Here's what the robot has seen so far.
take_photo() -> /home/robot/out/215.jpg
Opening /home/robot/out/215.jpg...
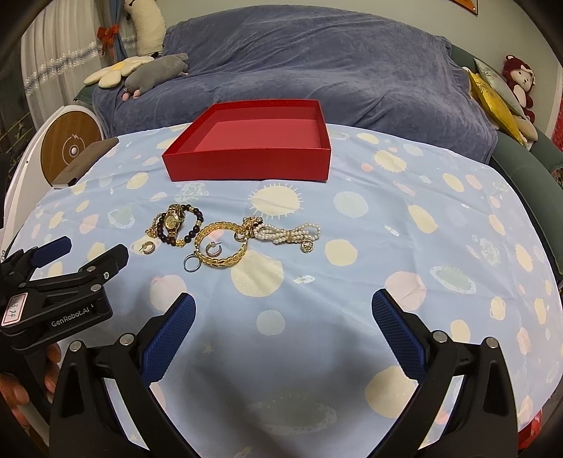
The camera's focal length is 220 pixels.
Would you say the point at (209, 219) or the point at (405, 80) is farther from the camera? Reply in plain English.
I'd go with the point at (405, 80).
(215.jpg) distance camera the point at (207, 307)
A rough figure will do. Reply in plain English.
Its depth is about 7 inches.
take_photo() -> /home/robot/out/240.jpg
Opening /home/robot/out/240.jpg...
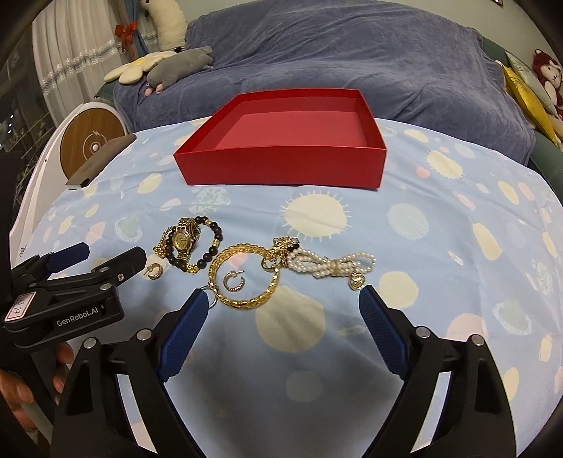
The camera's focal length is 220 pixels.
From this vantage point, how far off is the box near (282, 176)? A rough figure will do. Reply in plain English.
Depth: 9 inches.
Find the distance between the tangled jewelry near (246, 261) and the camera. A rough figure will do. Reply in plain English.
I'd estimate 7 inches.
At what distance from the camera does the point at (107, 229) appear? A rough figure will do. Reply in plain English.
About 9 inches from the camera.
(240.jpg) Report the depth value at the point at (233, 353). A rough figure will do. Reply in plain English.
5 inches, roughly.
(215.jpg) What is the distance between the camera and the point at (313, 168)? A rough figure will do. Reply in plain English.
11 inches or so.
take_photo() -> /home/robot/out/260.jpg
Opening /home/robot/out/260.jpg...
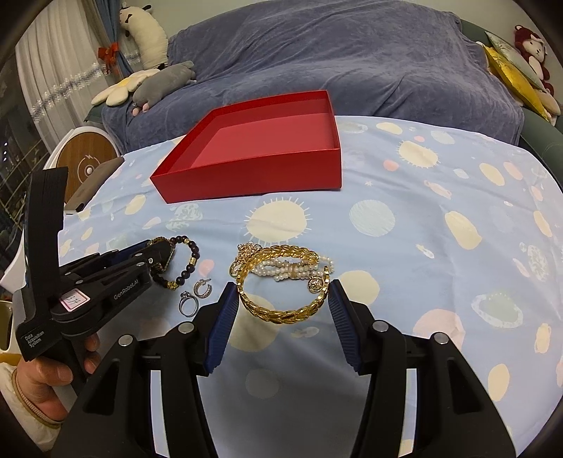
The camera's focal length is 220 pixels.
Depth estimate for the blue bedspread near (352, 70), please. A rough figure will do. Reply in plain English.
25 inches from the camera.
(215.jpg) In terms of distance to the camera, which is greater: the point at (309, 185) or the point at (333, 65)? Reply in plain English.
The more distant is the point at (333, 65).
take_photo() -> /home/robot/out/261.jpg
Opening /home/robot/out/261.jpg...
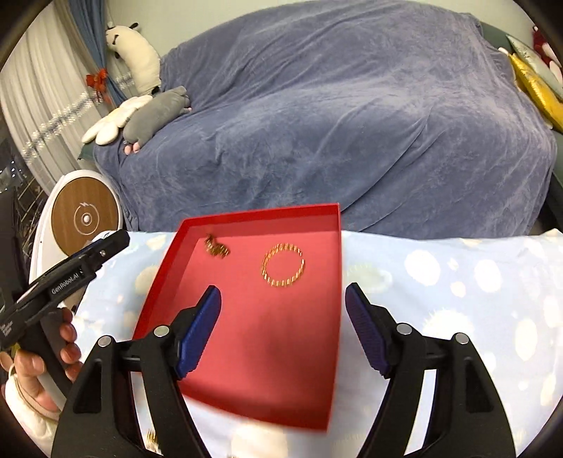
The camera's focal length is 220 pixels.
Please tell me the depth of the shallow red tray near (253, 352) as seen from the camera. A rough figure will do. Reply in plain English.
Around 8 inches.
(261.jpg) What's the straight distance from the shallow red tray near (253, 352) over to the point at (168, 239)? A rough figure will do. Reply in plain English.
I get 11 inches.
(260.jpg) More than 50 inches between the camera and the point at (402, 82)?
no
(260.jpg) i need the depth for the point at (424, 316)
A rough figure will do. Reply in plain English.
Close to 5 inches.
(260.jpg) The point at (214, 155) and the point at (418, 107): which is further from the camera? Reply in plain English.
The point at (418, 107) is deeper.
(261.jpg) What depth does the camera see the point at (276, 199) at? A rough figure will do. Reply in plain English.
Roughly 30 inches.
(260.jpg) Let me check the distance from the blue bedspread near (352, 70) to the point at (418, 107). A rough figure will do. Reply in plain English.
Looks like 11 inches.
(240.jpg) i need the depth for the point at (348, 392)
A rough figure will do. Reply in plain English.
Around 4 inches.
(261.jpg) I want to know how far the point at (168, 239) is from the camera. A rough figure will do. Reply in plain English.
About 15 inches.
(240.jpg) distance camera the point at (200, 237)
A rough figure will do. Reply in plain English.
It's about 8 inches away.
